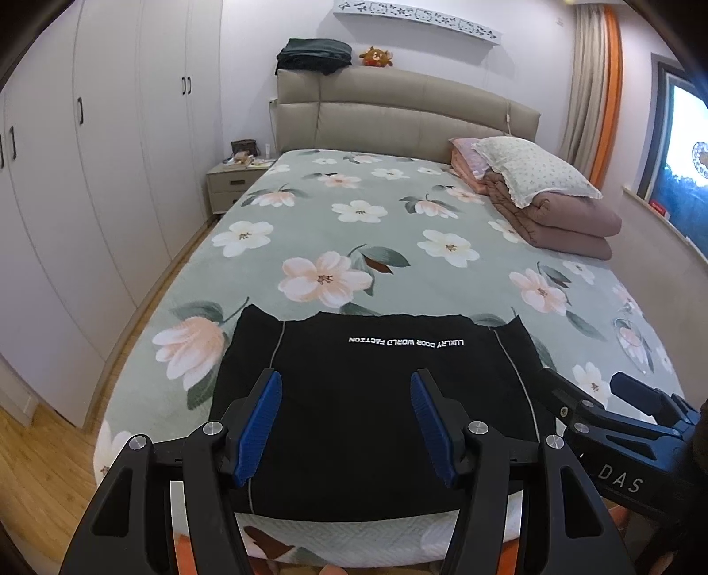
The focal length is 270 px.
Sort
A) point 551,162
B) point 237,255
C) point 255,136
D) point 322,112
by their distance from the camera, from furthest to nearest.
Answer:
point 255,136 → point 322,112 → point 551,162 → point 237,255

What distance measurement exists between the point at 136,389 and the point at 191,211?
1541 mm

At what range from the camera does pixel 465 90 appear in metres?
1.249

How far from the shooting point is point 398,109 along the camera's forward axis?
1.377 metres

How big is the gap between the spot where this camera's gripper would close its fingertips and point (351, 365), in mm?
326

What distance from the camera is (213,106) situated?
4.678 ft

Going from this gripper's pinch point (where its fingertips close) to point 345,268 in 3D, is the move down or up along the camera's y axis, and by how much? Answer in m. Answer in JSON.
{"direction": "up", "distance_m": 0.111}

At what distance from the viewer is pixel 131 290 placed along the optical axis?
111.1 cm

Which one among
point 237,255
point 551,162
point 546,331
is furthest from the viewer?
point 551,162

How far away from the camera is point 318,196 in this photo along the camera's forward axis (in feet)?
3.254

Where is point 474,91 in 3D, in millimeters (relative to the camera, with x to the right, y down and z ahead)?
(803, -1353, 1245)

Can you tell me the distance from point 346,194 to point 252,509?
102.7 cm

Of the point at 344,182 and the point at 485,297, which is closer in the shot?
the point at 485,297

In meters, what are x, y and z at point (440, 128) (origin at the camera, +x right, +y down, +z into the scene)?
(0.570, -1.091, 1.422)

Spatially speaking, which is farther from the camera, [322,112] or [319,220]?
[322,112]

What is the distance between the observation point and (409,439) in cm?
35.9

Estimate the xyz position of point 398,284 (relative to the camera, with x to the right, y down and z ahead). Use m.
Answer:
(0.115, -0.035, 0.643)

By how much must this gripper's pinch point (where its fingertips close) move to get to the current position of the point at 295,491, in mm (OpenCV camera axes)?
(-73, 221, 160)

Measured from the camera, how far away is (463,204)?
1.073m

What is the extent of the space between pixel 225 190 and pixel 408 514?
188.5 cm

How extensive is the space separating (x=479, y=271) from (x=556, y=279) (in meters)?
0.332

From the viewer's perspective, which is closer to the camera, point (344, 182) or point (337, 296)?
point (337, 296)

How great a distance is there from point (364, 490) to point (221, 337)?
1.249 ft

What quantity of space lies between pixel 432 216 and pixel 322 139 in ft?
3.411

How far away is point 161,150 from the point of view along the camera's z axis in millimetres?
1104

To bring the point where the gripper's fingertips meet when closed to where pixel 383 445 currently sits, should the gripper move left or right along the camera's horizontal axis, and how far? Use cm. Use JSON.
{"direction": "right", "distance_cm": 4.8}

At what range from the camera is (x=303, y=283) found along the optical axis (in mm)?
624
